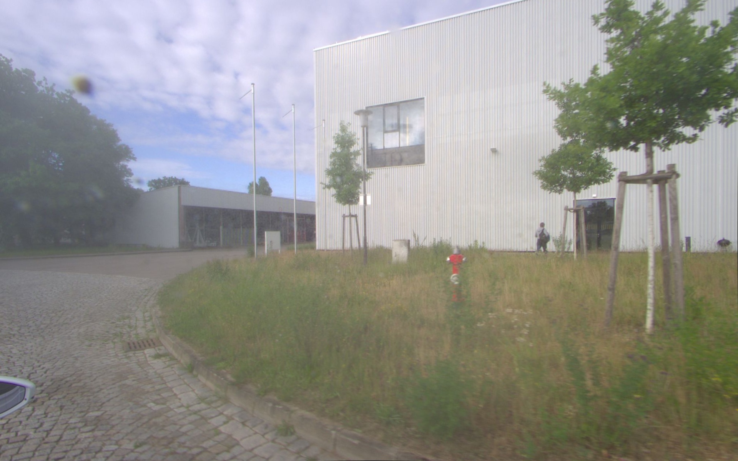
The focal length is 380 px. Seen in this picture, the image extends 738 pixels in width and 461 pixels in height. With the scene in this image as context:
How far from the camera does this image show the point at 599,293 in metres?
7.52

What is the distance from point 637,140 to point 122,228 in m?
43.1

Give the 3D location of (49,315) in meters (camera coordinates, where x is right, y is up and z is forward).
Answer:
(-6.36, -1.48, 7.49)

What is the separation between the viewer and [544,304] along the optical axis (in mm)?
6429

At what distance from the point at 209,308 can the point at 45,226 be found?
41.3 m

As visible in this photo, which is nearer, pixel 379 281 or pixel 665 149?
pixel 665 149

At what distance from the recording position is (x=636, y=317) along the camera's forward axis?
5.80m

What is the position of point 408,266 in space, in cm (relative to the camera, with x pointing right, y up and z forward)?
(124, -89, 1214)

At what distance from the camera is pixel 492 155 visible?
22991 mm

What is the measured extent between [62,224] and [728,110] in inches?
1869

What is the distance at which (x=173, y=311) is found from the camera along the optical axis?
280 inches

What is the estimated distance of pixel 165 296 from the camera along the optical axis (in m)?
8.80

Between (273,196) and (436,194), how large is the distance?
2677 centimetres

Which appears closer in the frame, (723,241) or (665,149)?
(665,149)

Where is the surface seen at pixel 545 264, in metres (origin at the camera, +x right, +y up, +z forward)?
(5.40, -0.78, 11.58)

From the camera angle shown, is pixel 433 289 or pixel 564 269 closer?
pixel 433 289

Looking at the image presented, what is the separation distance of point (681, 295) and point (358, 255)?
1056 centimetres

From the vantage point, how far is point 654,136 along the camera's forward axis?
15.8ft

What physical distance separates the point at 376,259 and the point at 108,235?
36038 millimetres

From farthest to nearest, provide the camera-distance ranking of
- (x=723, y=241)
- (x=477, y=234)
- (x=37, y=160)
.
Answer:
(x=37, y=160)
(x=477, y=234)
(x=723, y=241)

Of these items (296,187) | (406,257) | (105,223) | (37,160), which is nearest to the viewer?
(406,257)

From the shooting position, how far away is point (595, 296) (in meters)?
7.29

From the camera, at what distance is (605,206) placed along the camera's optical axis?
77.9 feet
